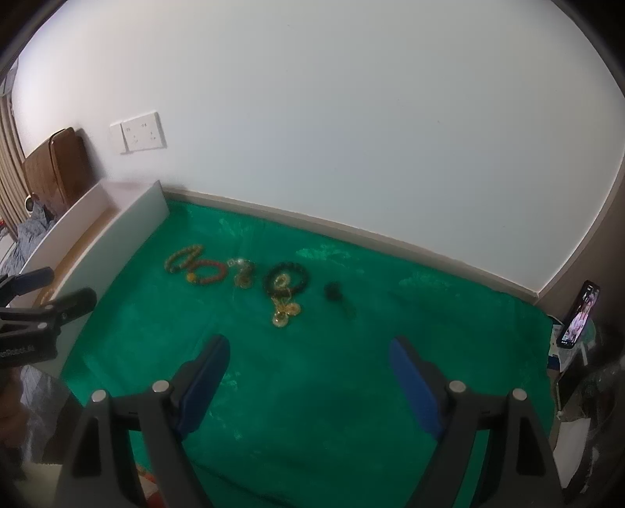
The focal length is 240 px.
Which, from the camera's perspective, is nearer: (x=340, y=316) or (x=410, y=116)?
(x=410, y=116)

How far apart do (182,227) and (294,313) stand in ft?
1.069

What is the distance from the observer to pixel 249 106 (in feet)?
1.029

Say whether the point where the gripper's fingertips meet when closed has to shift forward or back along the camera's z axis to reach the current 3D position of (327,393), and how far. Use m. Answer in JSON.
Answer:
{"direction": "forward", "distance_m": 0.148}

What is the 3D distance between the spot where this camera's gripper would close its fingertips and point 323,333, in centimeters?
21.4

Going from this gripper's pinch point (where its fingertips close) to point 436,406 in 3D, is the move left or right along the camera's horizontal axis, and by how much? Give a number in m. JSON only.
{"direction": "right", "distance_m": 0.042}

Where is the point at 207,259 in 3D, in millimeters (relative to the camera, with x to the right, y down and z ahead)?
(-188, -15, 420)

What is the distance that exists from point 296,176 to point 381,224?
0.167 meters

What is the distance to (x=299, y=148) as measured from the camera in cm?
34.8

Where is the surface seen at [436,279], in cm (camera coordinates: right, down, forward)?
(22.9, 2.2, 38.8)

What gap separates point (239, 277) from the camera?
39.2cm

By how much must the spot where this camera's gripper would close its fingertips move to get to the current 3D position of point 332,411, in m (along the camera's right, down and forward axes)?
(0.029, 0.144, 0.133)

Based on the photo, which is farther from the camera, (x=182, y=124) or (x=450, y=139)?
(x=182, y=124)

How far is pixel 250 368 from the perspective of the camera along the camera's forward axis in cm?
29.8

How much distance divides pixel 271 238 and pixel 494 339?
1.470 ft

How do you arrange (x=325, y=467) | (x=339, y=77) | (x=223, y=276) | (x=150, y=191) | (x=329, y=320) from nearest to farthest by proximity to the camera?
(x=325, y=467)
(x=339, y=77)
(x=329, y=320)
(x=223, y=276)
(x=150, y=191)

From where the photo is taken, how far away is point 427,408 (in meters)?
0.068

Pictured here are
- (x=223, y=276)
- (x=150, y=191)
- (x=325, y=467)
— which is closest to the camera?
(x=325, y=467)

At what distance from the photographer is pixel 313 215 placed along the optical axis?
0.436 metres

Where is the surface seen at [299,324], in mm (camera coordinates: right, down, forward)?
(-14, 83, 344)

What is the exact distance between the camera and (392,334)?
13.04 inches

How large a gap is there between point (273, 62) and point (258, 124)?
110mm

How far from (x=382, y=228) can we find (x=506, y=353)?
324 millimetres

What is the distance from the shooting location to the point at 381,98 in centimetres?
25.2

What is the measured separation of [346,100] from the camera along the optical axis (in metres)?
0.270

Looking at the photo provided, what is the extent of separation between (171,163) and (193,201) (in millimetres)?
108

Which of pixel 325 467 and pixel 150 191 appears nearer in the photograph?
pixel 325 467
